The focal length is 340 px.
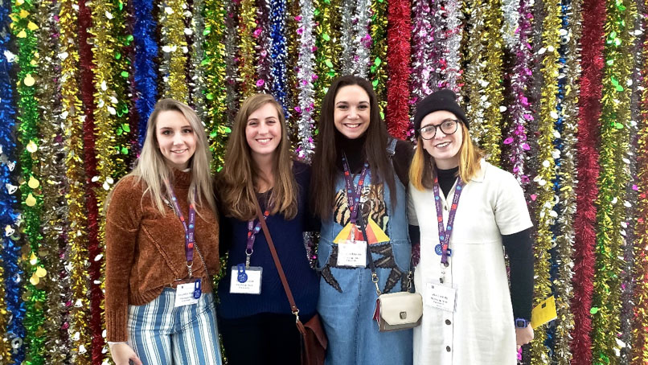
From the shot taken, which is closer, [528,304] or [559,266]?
[528,304]

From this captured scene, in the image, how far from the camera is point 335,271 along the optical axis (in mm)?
1649

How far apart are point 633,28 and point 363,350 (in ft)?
9.24

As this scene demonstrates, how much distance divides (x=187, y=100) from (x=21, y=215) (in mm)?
1177

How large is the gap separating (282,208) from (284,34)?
1.30m

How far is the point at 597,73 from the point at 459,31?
1.02 meters

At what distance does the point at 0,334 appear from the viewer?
6.45ft

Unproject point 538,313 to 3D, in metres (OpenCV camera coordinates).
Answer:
(1.03, 0.63, 1.64)

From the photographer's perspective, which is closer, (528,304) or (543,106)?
(528,304)

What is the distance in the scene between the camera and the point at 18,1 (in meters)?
1.95

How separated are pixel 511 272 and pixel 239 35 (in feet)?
6.88

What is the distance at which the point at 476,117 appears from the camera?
7.61 feet

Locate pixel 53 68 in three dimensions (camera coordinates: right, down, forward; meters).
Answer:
(-1.63, -0.69, 2.05)

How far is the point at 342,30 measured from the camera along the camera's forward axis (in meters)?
2.32

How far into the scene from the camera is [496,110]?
230 cm

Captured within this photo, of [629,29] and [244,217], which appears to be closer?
[244,217]

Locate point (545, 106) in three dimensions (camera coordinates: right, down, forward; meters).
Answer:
(1.51, -0.52, 2.33)

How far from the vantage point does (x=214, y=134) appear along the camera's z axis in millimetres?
2229

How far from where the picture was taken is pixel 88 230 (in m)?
2.11

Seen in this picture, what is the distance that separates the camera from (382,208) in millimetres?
1681

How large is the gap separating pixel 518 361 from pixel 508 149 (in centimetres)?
148
